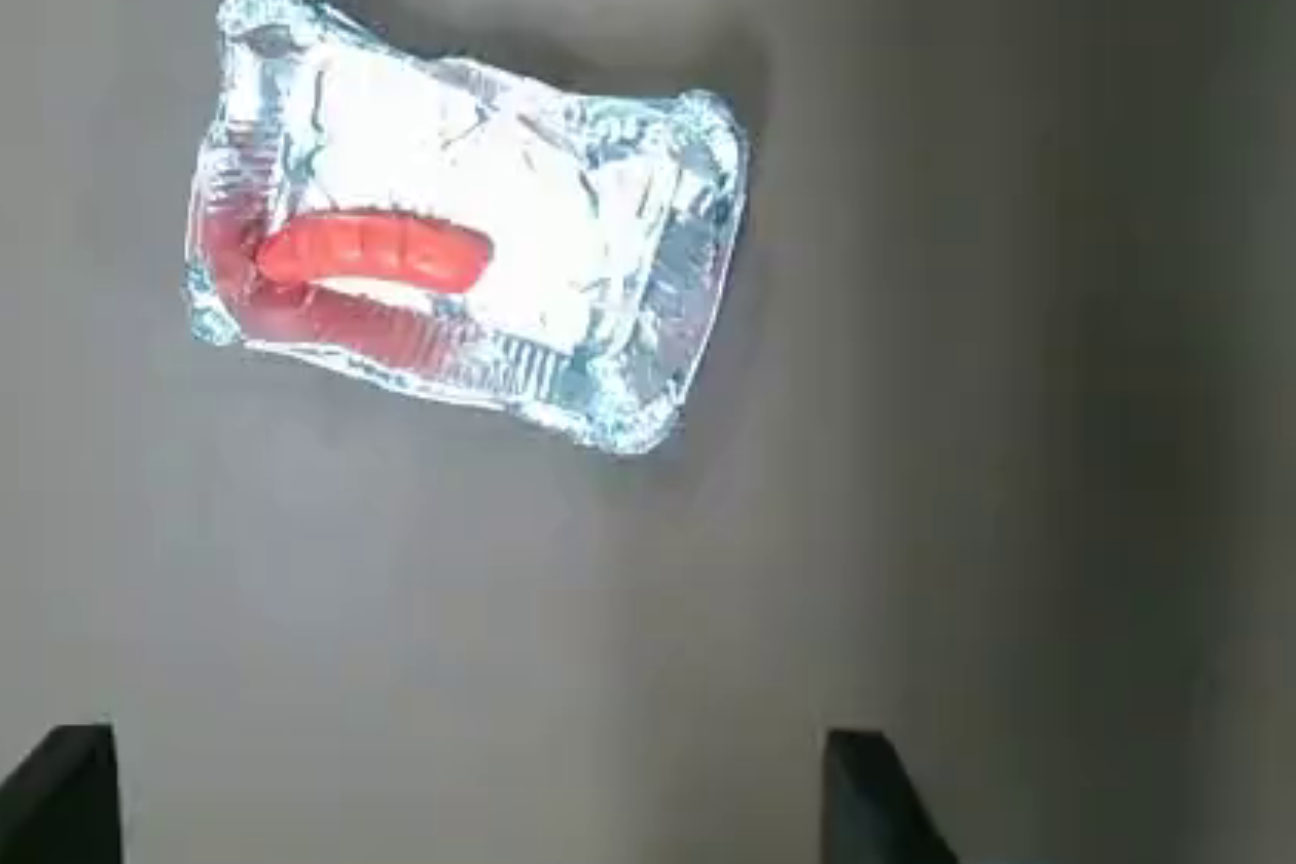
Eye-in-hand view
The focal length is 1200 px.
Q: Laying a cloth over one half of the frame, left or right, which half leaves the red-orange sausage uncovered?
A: right
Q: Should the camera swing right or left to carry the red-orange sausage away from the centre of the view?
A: right
